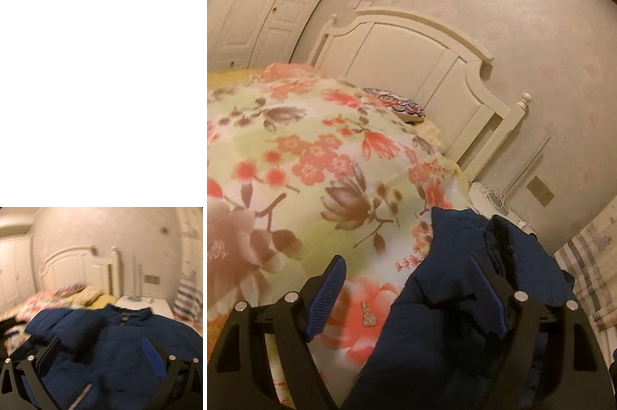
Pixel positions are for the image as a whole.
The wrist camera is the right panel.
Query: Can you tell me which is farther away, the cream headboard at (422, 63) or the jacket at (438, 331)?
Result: In terms of distance to the camera, between the cream headboard at (422, 63) and the jacket at (438, 331) the larger belongs to the cream headboard.
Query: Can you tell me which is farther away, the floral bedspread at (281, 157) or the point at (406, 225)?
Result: In terms of distance to the camera, between the floral bedspread at (281, 157) and the point at (406, 225) the larger belongs to the point at (406, 225).
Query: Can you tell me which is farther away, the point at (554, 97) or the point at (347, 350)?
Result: In terms of distance to the camera, between the point at (554, 97) and the point at (347, 350) the larger belongs to the point at (554, 97).
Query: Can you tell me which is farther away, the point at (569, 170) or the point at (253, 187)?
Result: In terms of distance to the camera, between the point at (569, 170) and the point at (253, 187) the larger belongs to the point at (569, 170).
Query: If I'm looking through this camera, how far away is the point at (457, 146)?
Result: The distance from the camera to the point at (457, 146) is 0.986 metres.
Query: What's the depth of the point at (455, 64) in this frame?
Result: Looking through the camera, the point at (455, 64) is about 0.806 metres away.
